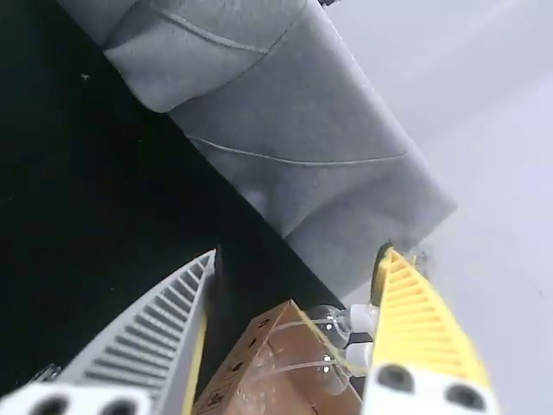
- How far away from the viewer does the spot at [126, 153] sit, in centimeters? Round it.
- Maybe 37 centimeters.
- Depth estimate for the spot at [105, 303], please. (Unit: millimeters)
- The spot at [105, 303] sits about 276 millimeters away.
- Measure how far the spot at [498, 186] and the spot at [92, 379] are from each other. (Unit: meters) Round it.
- Just about 1.01 meters.
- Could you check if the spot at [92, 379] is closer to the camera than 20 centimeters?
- Yes.
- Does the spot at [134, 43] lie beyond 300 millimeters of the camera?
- Yes.
